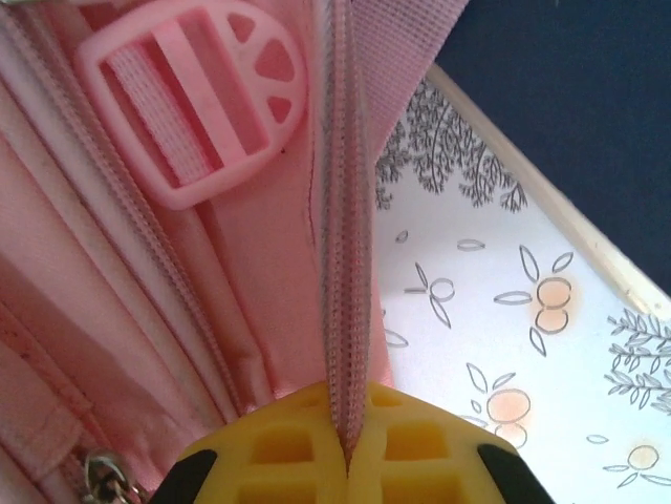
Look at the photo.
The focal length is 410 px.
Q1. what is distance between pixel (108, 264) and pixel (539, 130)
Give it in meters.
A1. The distance is about 0.107 meters.

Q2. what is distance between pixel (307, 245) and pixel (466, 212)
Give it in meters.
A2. The distance is about 0.046 meters.

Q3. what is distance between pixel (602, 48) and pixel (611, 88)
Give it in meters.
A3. The distance is about 0.009 meters.

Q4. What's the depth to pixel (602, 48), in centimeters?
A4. I'd estimate 9.0 centimeters.

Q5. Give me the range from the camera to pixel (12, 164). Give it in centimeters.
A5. 8.4 centimeters from the camera.

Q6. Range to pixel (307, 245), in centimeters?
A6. About 10.1 centimeters from the camera.

